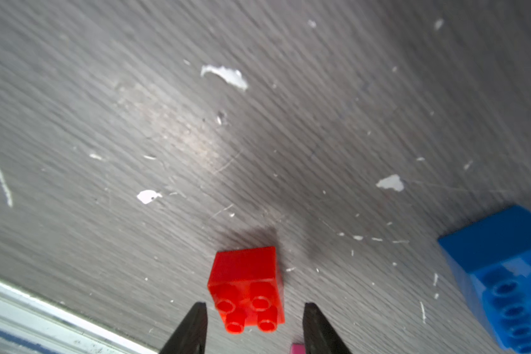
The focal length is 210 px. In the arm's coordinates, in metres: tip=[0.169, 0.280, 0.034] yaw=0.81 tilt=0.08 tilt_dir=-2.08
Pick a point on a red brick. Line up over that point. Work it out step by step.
Red brick: pixel (247, 276)
Where the gripper would land: (264, 309)
Gap right in the picture ≈ -0.009 m
Gap up in the picture ≈ 0.014 m
Picture right, in the arm's axes = (cos(yaw), sin(yaw)) = (cos(0.81), sin(0.81)) = (0.689, 0.724)
Picture up, in the arm's axes = (-sin(yaw), cos(yaw)) = (-0.724, 0.689)
Move = gap right × picture right + gap up × picture up = -0.009 × (0.689, 0.724) + 0.014 × (-0.724, 0.689) = (-0.016, 0.003) m
New position = tip + move = (0.169, 0.280) + (-0.016, 0.003) = (0.153, 0.283) m
Distance to move = √((-0.016)² + 0.003²) = 0.016 m
Lined up before the move (within 0.02 m)? 0.016 < 0.02, so yes
